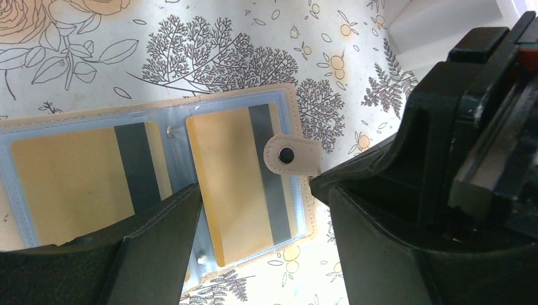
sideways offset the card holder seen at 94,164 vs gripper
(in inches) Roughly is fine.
3 left
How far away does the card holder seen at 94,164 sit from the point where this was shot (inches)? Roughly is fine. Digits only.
5
